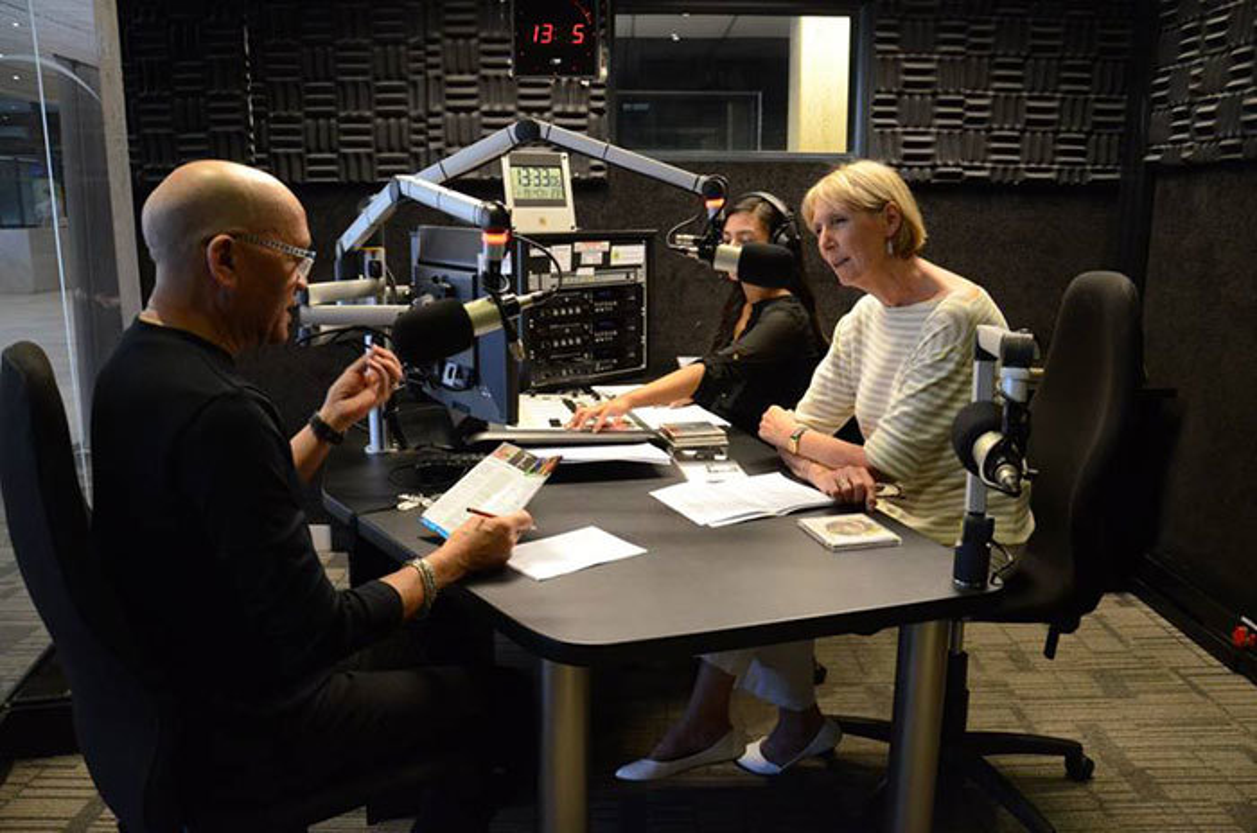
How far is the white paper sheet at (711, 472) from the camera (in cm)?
233.6
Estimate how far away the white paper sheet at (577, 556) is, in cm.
178.7
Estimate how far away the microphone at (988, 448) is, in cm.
147.9
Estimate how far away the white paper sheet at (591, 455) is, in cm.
230.7
